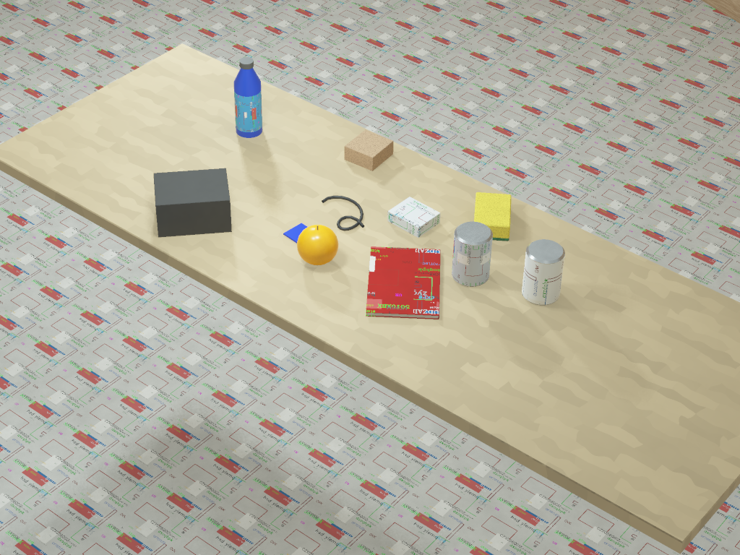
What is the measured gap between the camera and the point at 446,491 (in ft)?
11.665

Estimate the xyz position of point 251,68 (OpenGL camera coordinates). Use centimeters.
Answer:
(-25.6, 45.0, -326.8)

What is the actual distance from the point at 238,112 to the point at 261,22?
197.8 centimetres

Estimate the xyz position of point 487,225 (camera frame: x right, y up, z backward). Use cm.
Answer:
(23.7, 10.6, -306.6)

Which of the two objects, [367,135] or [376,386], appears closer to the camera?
[367,135]

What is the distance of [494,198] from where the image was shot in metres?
3.136

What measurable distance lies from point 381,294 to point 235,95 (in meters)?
0.649

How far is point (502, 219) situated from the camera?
3.081 metres

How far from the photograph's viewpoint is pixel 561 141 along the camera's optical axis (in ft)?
15.408

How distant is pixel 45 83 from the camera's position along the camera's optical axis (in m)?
4.903

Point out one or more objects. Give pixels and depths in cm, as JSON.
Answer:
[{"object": "sponge", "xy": [494, 213], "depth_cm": 309.5}]

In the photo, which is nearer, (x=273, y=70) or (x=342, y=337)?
(x=342, y=337)

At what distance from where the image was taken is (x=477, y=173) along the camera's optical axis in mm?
4554

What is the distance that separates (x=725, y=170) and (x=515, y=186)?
0.647 meters

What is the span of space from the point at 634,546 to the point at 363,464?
0.662m

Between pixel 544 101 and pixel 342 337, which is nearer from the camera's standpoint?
pixel 342 337

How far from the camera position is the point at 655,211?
174.11 inches

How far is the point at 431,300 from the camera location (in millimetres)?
2923
